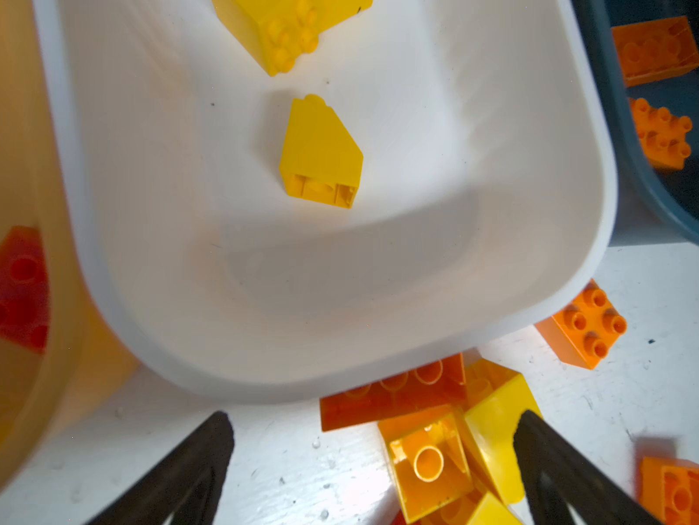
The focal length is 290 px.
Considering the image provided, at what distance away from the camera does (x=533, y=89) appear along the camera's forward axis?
11.6 centimetres

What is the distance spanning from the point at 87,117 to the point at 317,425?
0.132m

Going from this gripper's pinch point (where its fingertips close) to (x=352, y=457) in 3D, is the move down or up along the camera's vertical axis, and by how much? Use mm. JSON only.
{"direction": "down", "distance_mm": 37}

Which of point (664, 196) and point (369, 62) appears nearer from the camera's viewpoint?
point (664, 196)

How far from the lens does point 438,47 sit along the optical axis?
16.0 centimetres

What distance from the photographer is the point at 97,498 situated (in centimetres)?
13.0

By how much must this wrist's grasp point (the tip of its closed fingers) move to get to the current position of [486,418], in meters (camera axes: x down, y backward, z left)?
(0.011, -0.021, -0.049)

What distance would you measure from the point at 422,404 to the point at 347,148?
0.346ft

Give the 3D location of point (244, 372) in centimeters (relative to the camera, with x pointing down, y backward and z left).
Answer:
(2.7, -8.0, 2.7)

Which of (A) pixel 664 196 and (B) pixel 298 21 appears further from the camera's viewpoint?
(B) pixel 298 21

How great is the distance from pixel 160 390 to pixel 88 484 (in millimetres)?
41

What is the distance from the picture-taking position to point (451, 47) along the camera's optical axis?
0.510 ft

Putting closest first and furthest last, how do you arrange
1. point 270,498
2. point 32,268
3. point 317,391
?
point 317,391
point 32,268
point 270,498

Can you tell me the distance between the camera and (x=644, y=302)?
0.165 metres

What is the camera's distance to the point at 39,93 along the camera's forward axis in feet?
0.256

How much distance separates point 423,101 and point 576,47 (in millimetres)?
73

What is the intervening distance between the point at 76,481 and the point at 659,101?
36.3cm

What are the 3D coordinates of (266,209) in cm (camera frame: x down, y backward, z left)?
(-2.4, -14.4, 3.9)

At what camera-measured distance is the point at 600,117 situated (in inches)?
3.78

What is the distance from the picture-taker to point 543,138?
11.6 centimetres

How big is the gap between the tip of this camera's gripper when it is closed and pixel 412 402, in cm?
3.7

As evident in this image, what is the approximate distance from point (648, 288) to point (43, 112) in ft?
0.911

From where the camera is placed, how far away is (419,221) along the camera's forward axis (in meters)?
0.152

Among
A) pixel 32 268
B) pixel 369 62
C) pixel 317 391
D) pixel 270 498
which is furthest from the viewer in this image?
pixel 369 62

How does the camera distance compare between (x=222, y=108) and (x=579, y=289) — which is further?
(x=222, y=108)

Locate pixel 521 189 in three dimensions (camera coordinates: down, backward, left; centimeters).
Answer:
(-3.2, -13.2, -8.1)

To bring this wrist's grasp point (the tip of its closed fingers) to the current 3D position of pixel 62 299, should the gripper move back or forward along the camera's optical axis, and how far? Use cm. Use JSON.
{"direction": "back", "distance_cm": 2.1}
